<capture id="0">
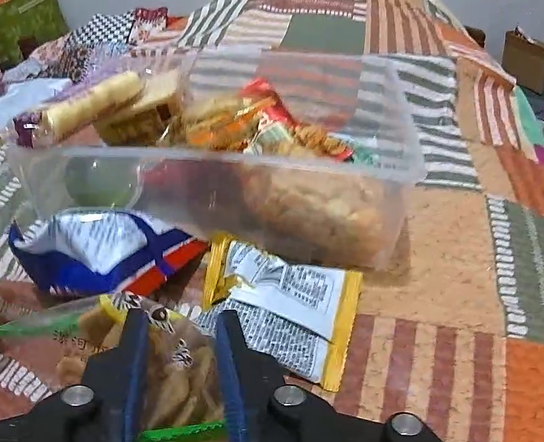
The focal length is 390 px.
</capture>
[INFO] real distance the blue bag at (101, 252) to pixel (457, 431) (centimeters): 19.5
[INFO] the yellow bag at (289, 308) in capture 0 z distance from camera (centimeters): 18.6
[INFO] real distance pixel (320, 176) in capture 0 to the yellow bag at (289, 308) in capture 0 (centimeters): 6.6
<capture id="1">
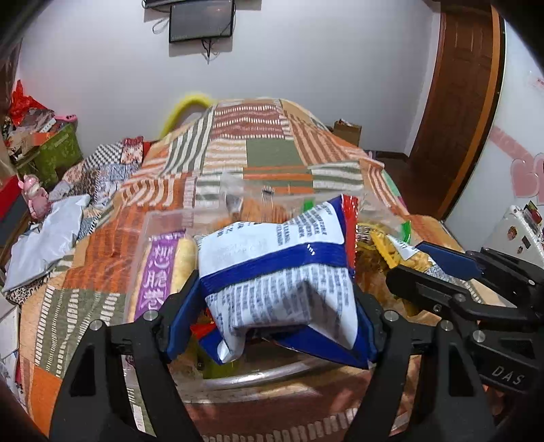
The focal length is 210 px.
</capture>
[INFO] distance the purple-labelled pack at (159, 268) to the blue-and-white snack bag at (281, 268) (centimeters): 8.9
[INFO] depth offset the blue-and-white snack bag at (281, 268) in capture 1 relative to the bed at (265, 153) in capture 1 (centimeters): -33.6
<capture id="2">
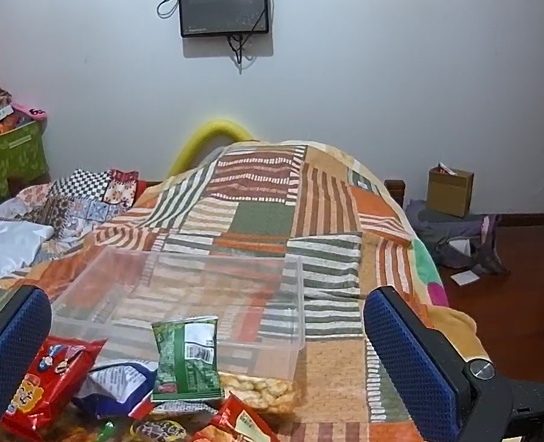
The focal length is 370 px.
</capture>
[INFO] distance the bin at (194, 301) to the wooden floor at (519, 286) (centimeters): 159.2
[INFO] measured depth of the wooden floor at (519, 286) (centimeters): 143.3
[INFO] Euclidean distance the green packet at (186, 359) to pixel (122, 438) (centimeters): 8.6
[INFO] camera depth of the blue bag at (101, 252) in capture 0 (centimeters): 17.1
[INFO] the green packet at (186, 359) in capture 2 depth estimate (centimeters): 27.9
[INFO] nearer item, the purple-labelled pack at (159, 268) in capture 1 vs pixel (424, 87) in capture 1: purple-labelled pack at (159, 268) in capture 1
